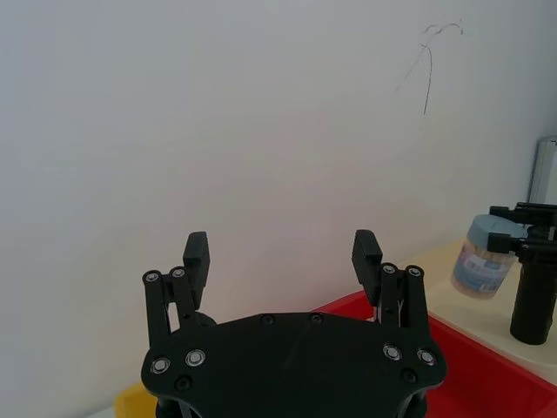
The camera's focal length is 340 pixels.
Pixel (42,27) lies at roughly twenty-nine centimetres from the camera.
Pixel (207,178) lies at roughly forty centimetres from the camera.
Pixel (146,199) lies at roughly thirty-six centimetres from the camera.
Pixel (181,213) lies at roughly thirty-eight centimetres from the camera.
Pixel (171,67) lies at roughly thirty-five centimetres from the camera.
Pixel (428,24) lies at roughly fifty-one centimetres from the camera.
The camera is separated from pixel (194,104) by thirty-seven centimetres.
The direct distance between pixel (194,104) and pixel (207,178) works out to eight centimetres.
